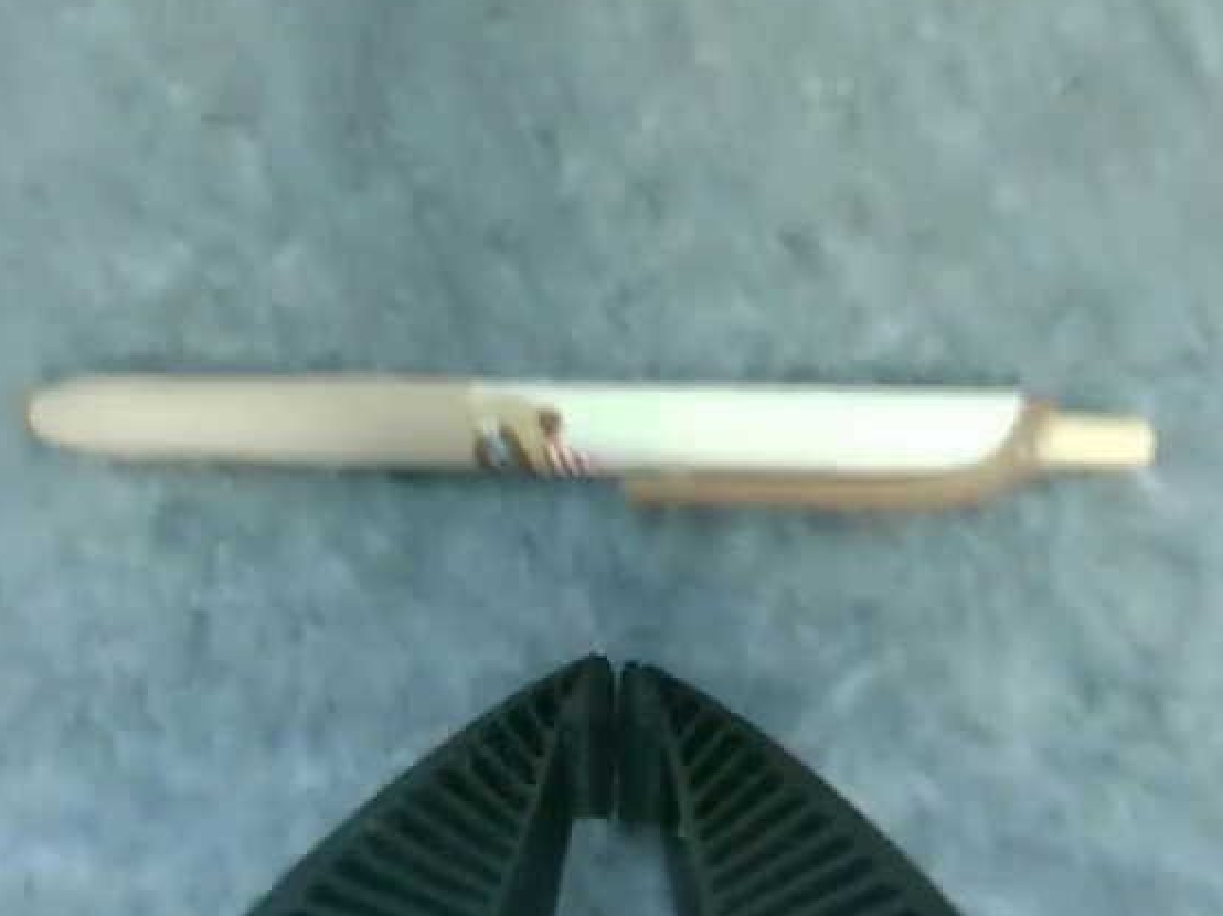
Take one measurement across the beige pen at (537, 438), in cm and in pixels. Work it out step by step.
Physical size ≈ 15.1 cm
Edges: (31, 427), (1152, 453)
Size in the image = √((1152 - 31)² + (453 - 427)²) = 1121 px
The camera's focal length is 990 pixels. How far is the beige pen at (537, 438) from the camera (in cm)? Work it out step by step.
Distance from the camera = focal length · physical size / size in the image = 990 · 15.1 / 1121 = 13.3 cm
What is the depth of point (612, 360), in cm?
13.7
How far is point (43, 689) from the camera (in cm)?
14.1
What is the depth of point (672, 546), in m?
0.134
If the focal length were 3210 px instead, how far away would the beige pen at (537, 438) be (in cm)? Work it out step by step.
Distance from the camera = focal length · physical size / size in the image = 3210 · 15.1 / 1121 = 43.2 cm
